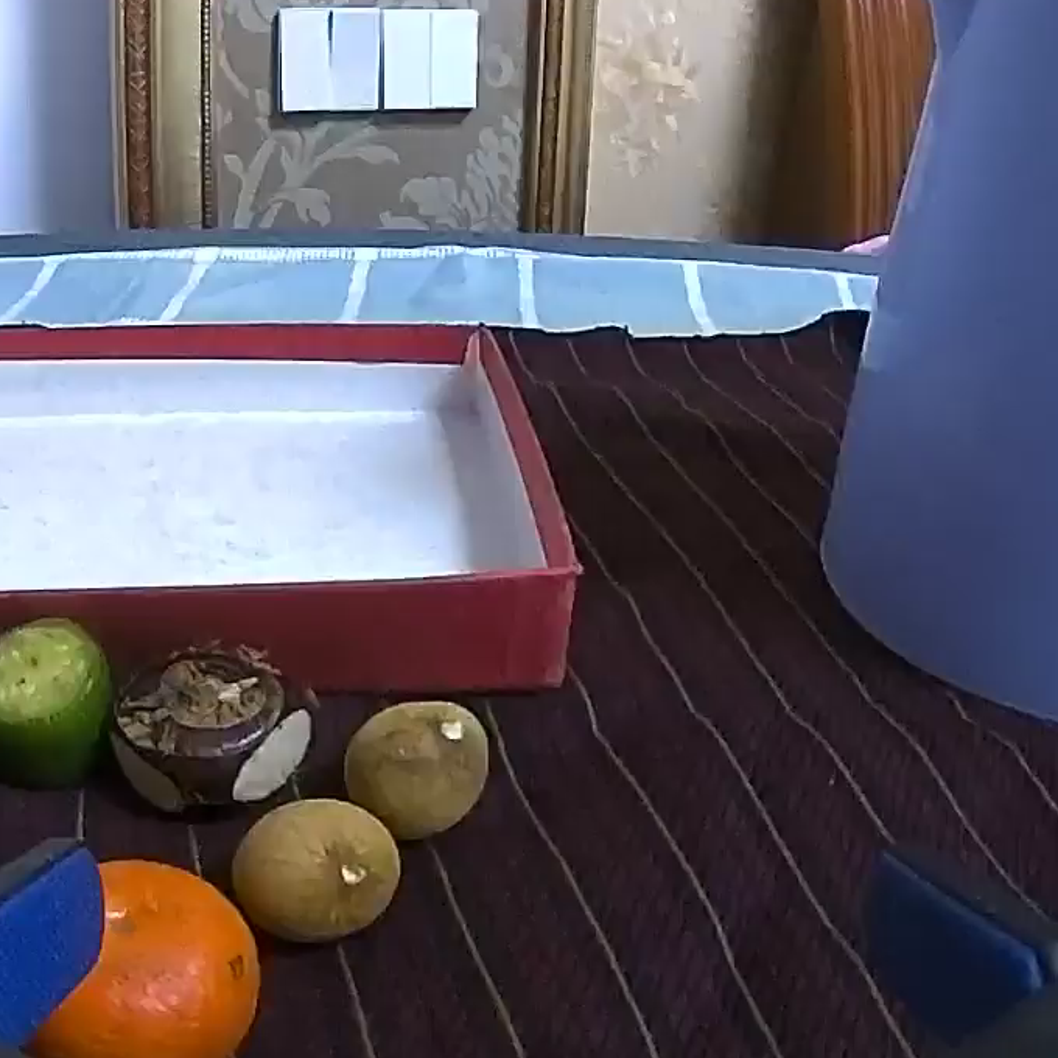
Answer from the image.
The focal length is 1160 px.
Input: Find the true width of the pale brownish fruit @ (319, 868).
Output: 3.1cm
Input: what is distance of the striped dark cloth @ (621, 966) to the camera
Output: 20.9cm
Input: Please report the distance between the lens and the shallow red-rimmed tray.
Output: 37.4cm
